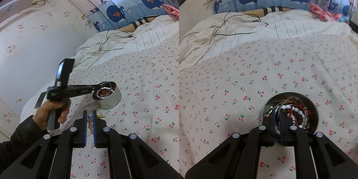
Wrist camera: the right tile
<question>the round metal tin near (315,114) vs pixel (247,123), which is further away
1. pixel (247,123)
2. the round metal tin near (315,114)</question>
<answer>1.</answer>
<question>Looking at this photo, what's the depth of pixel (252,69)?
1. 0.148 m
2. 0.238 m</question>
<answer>2.</answer>
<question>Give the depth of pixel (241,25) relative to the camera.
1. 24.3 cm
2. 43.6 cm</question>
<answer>2.</answer>
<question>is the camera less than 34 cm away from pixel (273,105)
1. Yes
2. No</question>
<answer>1.</answer>
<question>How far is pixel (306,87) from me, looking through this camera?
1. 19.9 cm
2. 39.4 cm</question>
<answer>1.</answer>
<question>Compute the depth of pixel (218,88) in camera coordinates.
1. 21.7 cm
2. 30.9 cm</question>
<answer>1.</answer>
